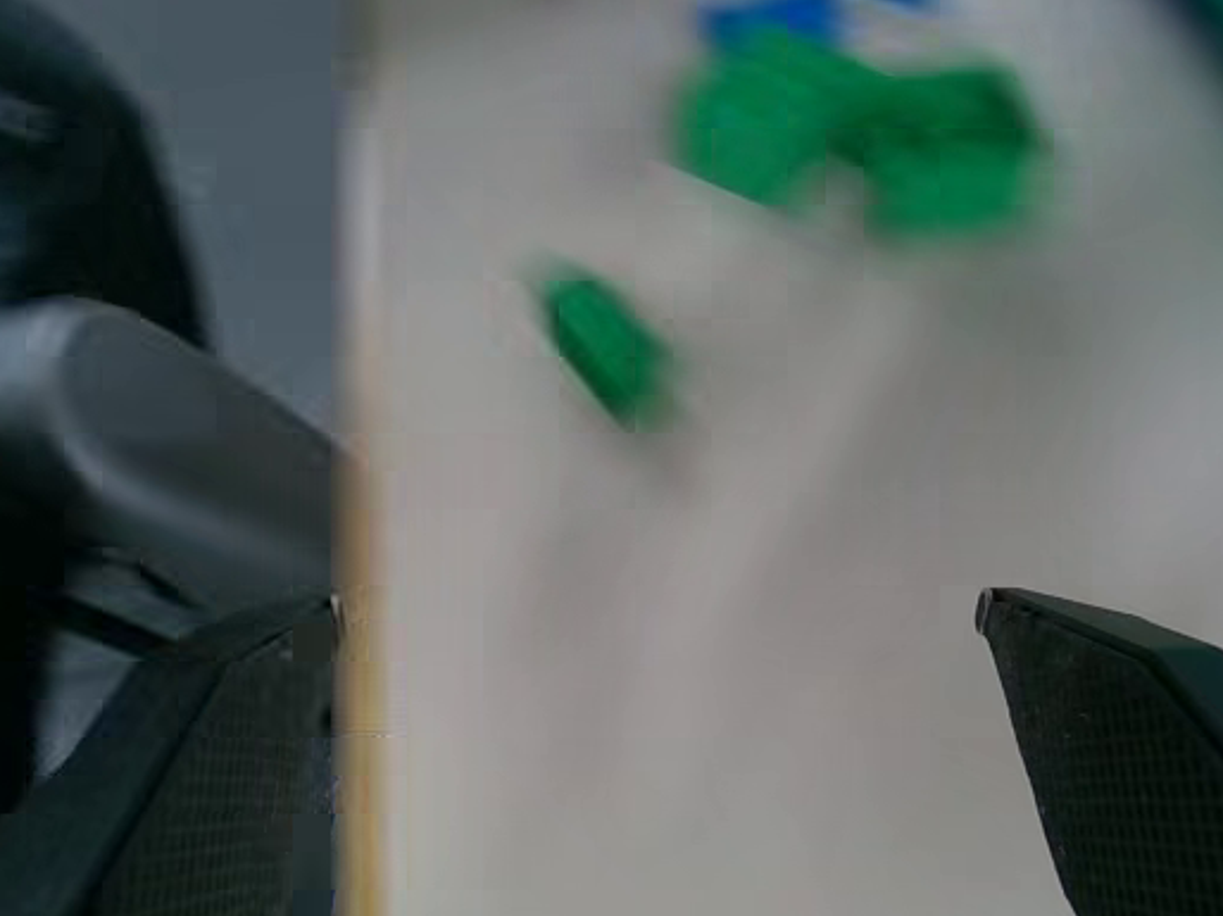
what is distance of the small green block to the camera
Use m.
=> 0.183
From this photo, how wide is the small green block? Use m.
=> 0.016
